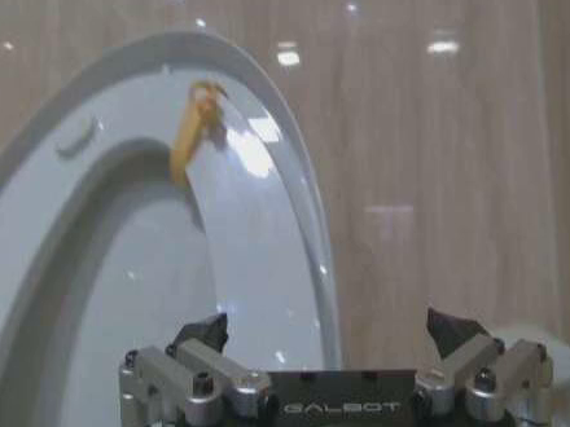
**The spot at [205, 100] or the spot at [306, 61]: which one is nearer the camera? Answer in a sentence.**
From the camera's viewpoint, the closer of the spot at [205, 100] and the spot at [306, 61] is the spot at [205, 100].

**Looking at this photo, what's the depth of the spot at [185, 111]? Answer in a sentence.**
The spot at [185, 111] appears at a camera distance of 36.6cm.

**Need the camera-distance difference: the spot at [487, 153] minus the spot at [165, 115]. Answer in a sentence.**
Along the optical axis, the spot at [487, 153] lies beyond the spot at [165, 115] by 16.7cm.

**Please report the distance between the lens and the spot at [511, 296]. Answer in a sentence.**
The z-distance from the camera to the spot at [511, 296] is 52.7cm.

